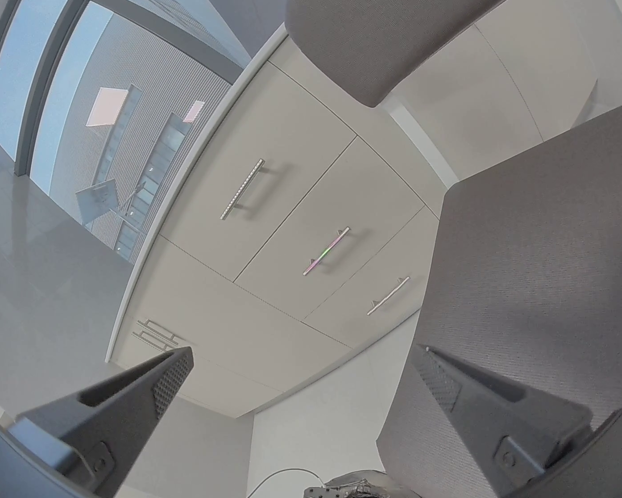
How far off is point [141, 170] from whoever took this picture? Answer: The camera is 91.1 cm from point [141, 170].
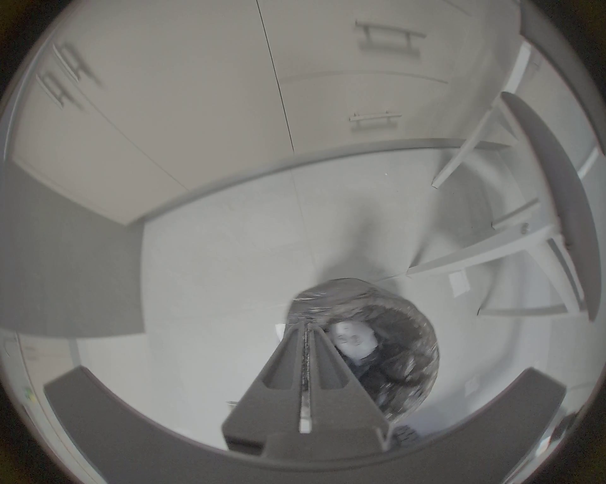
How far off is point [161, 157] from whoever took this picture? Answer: The camera is 32.1 cm from point [161, 157].
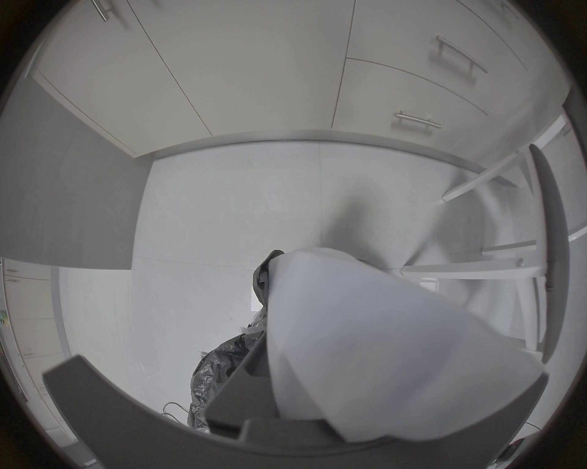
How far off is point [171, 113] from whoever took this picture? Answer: The camera is 30.7 cm from point [171, 113].
